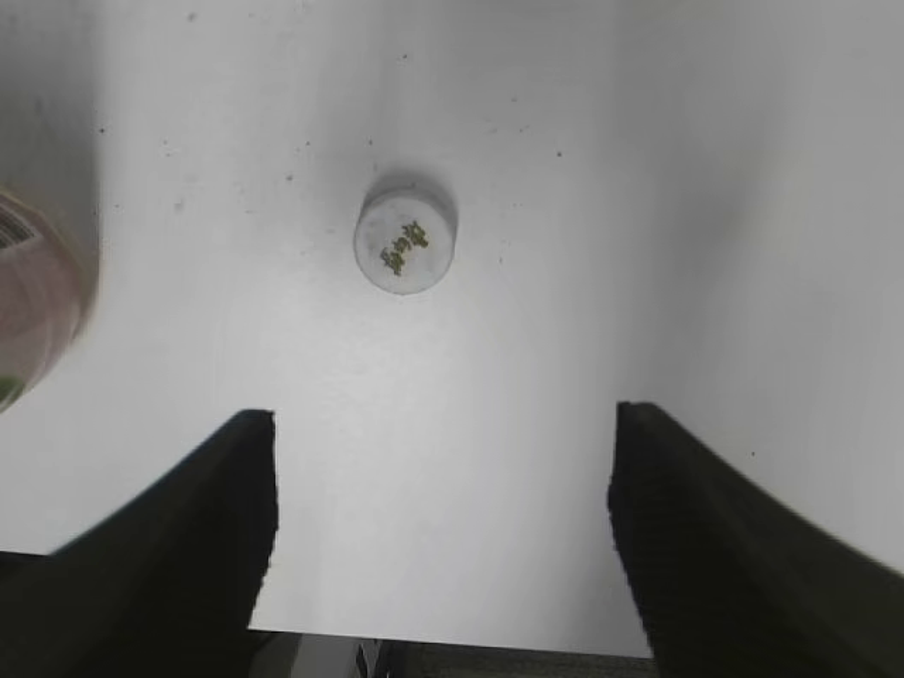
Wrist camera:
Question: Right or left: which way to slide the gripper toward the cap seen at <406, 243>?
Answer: left

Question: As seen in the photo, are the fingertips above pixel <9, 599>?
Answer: yes

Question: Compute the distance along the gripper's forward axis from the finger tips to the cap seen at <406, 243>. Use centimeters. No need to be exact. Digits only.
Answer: 8

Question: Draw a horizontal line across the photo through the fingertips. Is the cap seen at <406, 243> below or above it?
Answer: above

